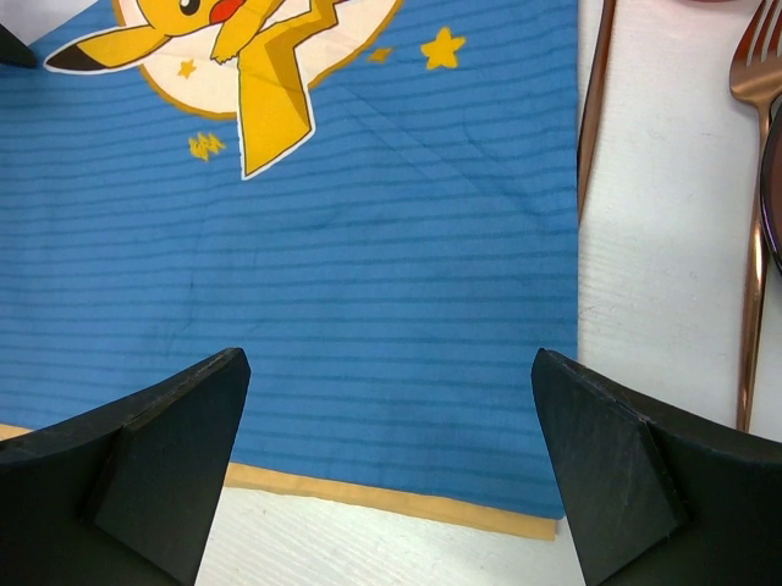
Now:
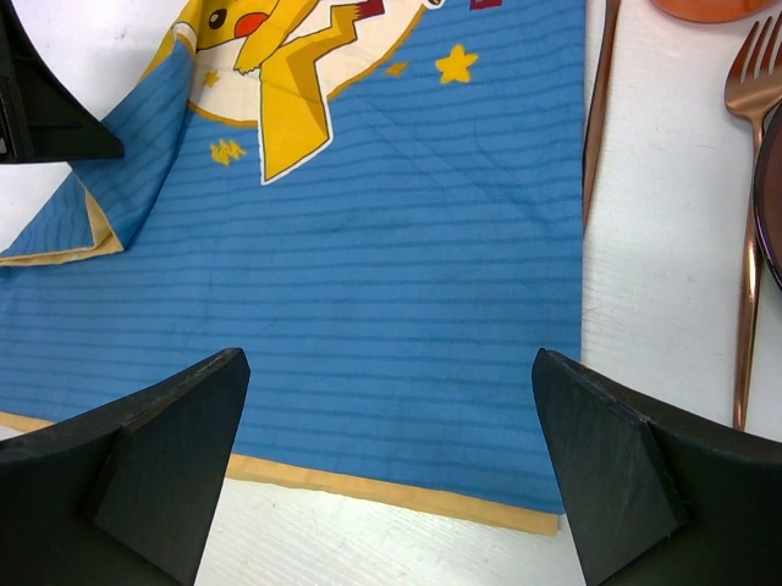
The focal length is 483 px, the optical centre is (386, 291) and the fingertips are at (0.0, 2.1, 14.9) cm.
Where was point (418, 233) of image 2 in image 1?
[406, 229]
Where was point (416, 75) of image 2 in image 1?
[400, 60]
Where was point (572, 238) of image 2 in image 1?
[567, 232]
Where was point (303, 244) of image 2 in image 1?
[287, 242]
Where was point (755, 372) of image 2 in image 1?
[760, 372]
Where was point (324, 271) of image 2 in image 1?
[309, 270]
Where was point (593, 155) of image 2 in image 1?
[589, 145]
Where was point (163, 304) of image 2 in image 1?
[143, 307]
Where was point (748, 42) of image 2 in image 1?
[754, 22]
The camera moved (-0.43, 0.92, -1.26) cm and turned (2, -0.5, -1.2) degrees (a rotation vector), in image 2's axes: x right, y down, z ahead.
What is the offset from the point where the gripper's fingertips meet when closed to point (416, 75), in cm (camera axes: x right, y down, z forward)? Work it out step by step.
In image 1: (400, 60)
Lens distortion: small
Corrected for the turn = (400, 60) rotated by (-2, 0.5, 1.2) degrees = (409, 81)
Parallax in x = 409 - 416 = -7 px, too small to triangulate
Depth by eye ≈ 31.1 cm
Right of the camera = (x - centre x) × depth / focal length = (416 - 386) × 31.1 / 483 = 1.9 cm
Down from the camera = (y - centre y) × depth / focal length = (75 - 291) × 31.1 / 483 = -13.9 cm
Offset = (right, down, depth) - fingertips = (1.9, -13.9, 31.1) - (0.0, 2.1, 14.9) = (1.9, -16.0, 16.2) cm
Is that point where the fingertips would close? no
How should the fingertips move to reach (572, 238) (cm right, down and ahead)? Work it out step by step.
In image 1: (567, 232)
Lens distortion: small
Corrected for the turn = (567, 232) rotated by (-2, 0.5, 1.2) degrees = (572, 253)
Parallax in y = 253 - 238 = 15 px
Pixels from centre = 253 - 291 = -38 px
Depth = (focal length × move down - pixels from centre × move ahead) / parallax = (483 × 0.92 - (-38) × (-1.26)) / 15 = (444.36 - 47.88) / 15 = 396.48 / 15 = 26.4 cm
Right of the camera = (x - centre x) × depth / focal length = (572 - 386) × 26.4 / 483 = 10.2 cm
Down from the camera = (y - centre y) × depth / focal length = (238 - 291) × 26.4 / 483 = -2.9 cm
Offset = (right, down, depth) - fingertips = (10.2, -2.9, 26.4) - (0.0, 2.1, 14.9) = (10.2, -5.0, 11.5) cm
Is that point where the fingertips would close? no
